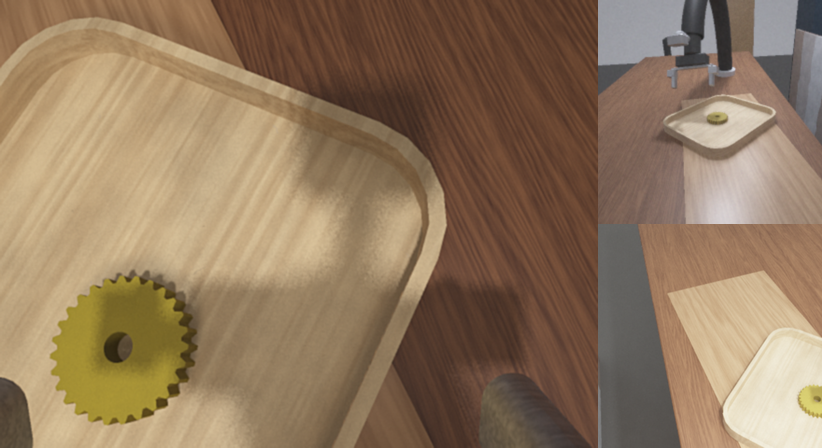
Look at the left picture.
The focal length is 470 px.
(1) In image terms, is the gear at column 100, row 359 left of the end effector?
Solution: yes
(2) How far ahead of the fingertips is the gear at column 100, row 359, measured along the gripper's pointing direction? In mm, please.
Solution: 78
